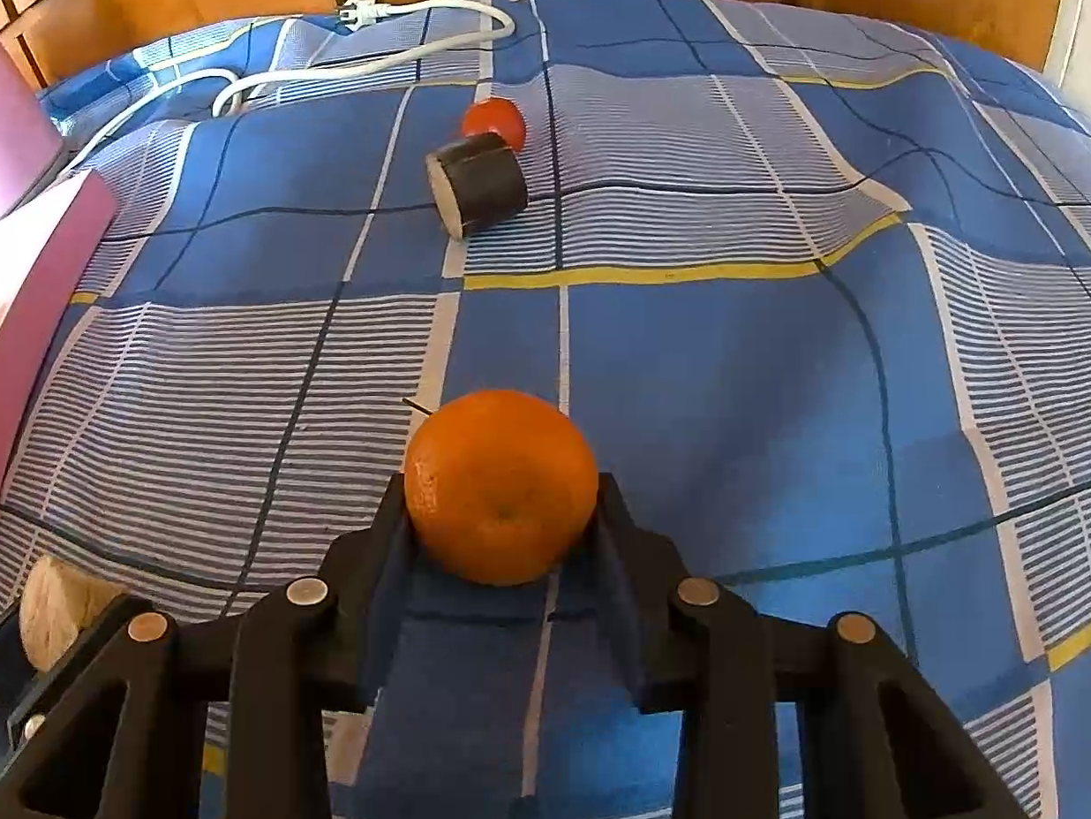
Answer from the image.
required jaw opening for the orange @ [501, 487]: 1.5 in
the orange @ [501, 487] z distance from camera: 3.8 in
